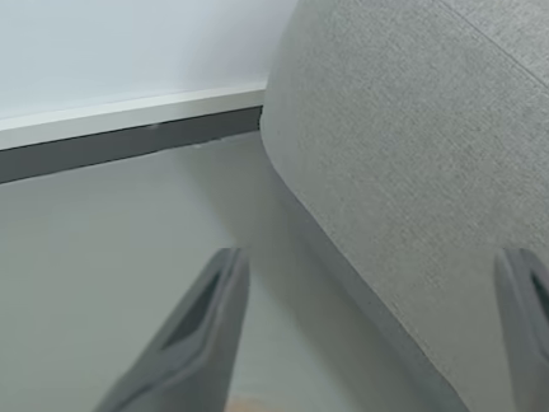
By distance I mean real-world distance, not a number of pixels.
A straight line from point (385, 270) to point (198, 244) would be two hundred twenty-four millimetres long.
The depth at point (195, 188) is six hundred seventy-six millimetres.
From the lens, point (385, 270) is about four hundred sixty-six millimetres away.
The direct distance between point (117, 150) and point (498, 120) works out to four hundred nineteen millimetres.
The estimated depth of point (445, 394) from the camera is four hundred fifty-six millimetres.
